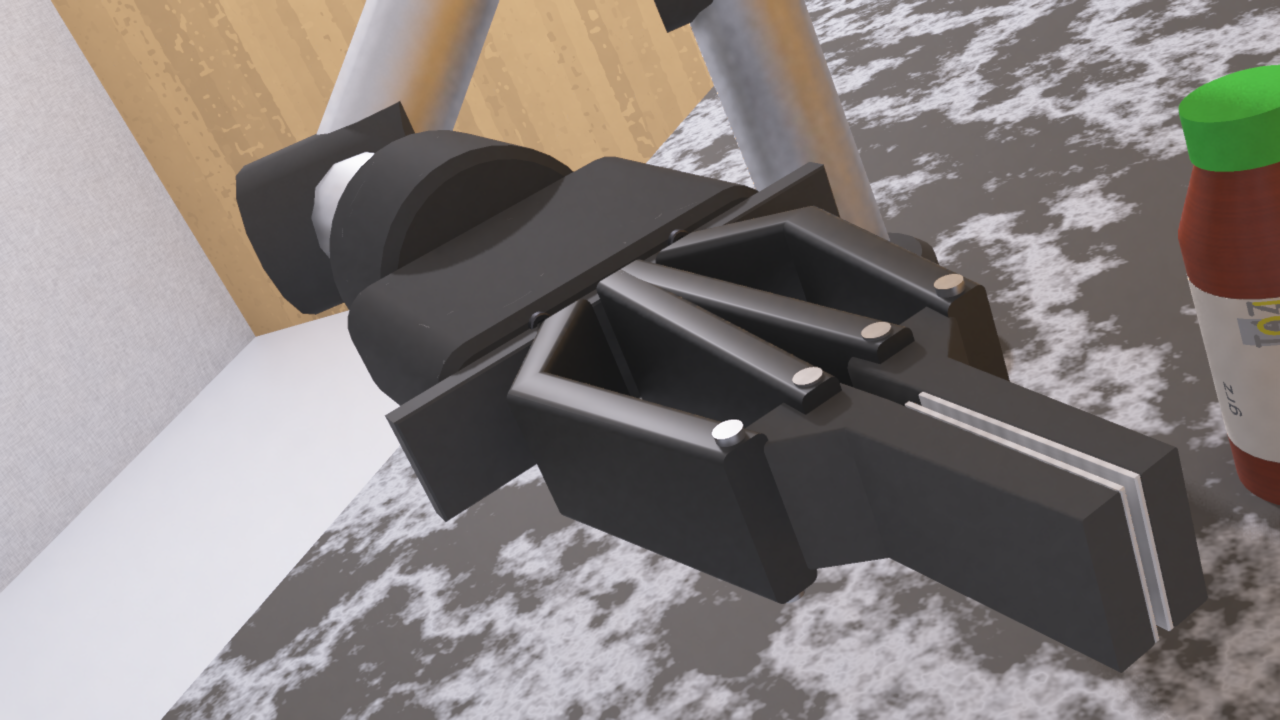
Question: Checking: how far is the point at [786, 599] from my camera right now? Roughly is fine.
Answer: 0.19 meters

Question: What's the z-distance of the point at [304, 318] from the camera? Roughly is fine.
Answer: 3.52 meters

Question: How far is the point at [1040, 578] from me, looking through this camera? Roughly is fine.
Answer: 0.16 meters

Question: Find the real distance, not the image one, between the point at [279, 630] and the point at [589, 513]. Roughly is fine.
Answer: 0.32 meters

Question: In terms of distance to the camera, which is greater: the point at [589, 513] or the point at [279, 630]?
Answer: The point at [279, 630]

